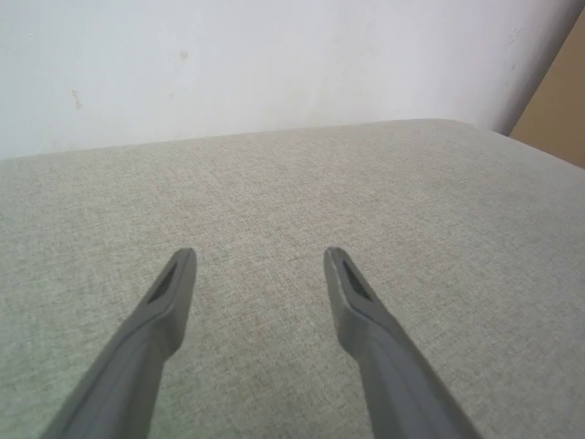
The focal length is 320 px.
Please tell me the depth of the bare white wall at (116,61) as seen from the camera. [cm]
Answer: 35
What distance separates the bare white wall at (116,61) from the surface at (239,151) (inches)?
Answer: 9
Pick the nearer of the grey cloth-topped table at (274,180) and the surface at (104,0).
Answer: grey cloth-topped table at (274,180)
